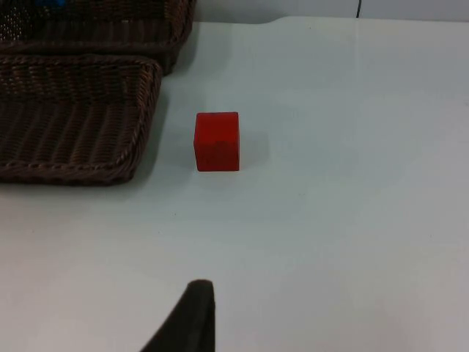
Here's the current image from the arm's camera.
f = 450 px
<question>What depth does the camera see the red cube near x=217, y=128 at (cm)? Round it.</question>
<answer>49</answer>
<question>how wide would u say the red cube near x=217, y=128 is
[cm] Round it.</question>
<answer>5</answer>
